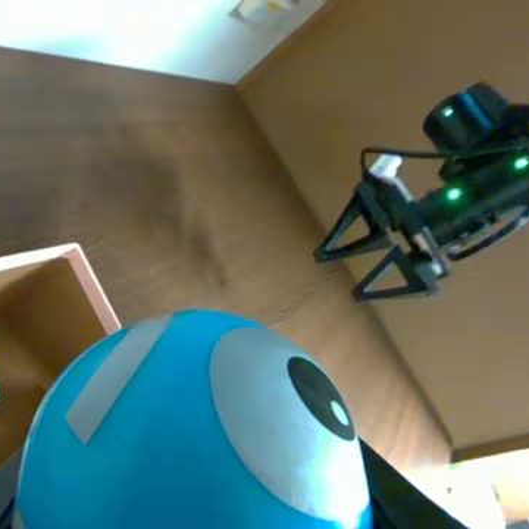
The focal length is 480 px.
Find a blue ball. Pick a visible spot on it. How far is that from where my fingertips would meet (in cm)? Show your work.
Where the fingertips would meet: pixel (194, 434), depth ≈ 9.5 cm
Blue ball: pixel (191, 434), depth ≈ 5.5 cm
Forward = object depth - fingertip depth = 5.5 - 9.5 = -4.0 cm
Right of the fingertips ≈ 0.0 cm
Down from the fingertips ≈ -1.4 cm
Straight-line distance = √(forward² + right² + down²) = √((-4.0)² + 0.0² + (-1.4)²) = 4.2 cm
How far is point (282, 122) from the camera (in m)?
0.943
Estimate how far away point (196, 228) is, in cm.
60.1
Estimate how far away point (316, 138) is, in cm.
91.8
